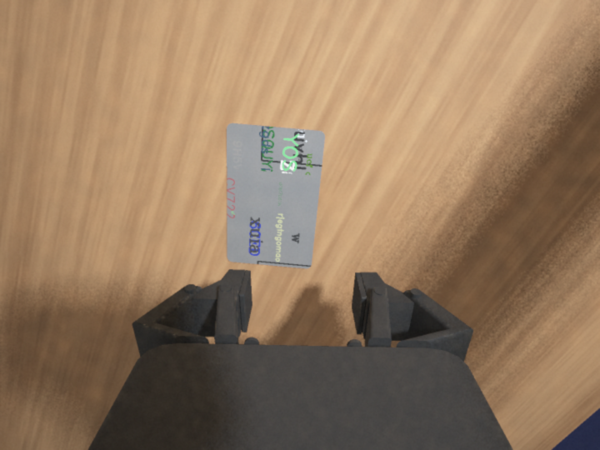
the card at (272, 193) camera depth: 20 centimeters
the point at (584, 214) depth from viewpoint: 20 centimeters
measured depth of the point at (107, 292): 23 centimeters
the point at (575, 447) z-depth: 149 centimeters
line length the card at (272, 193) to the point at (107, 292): 14 centimeters
